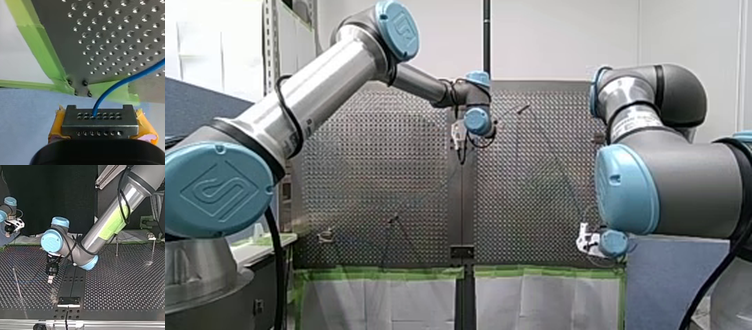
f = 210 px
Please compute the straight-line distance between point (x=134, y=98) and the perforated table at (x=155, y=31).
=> around 5.4 inches
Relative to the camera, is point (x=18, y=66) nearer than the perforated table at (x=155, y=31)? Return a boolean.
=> false
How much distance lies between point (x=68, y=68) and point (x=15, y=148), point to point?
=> around 14.6 inches
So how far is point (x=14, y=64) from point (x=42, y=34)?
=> around 4.6 inches
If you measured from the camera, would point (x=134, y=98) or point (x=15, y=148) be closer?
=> point (x=134, y=98)
